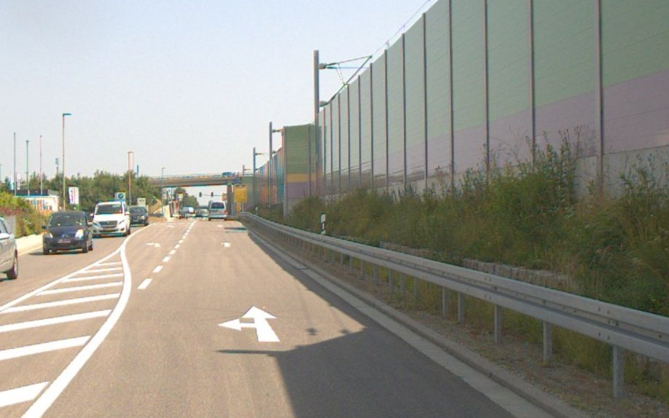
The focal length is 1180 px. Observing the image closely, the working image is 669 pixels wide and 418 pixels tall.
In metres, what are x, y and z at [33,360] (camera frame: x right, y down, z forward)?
(-3.00, 1.44, 11.55)

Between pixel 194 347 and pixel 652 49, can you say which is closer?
pixel 194 347

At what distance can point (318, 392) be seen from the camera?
9940 mm

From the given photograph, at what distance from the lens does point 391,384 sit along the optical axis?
10.6m

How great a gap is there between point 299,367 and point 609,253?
4535 millimetres

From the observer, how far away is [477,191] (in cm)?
2340

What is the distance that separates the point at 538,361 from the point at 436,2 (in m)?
21.4

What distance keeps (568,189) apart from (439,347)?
7.61 meters

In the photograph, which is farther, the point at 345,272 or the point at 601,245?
the point at 345,272

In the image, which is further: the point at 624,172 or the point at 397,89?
the point at 397,89

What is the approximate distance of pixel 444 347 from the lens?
1347cm

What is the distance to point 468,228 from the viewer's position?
23799 mm

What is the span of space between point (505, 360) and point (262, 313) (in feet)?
19.4

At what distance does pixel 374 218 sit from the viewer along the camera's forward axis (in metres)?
37.4

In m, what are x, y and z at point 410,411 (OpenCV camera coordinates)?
(0.58, 1.49, 9.14)

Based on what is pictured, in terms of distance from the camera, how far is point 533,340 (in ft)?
45.6

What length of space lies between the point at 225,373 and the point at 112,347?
7.78 ft

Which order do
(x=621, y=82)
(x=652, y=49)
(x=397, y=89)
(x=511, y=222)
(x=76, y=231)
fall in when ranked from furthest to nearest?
(x=76, y=231)
(x=397, y=89)
(x=511, y=222)
(x=621, y=82)
(x=652, y=49)

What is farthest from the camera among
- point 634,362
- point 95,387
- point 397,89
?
point 397,89

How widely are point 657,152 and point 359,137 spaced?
32.1 m

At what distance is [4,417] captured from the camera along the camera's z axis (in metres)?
8.46

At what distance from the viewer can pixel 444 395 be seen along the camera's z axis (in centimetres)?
988

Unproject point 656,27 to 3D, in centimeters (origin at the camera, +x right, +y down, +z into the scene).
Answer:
(454, -245, 1702)
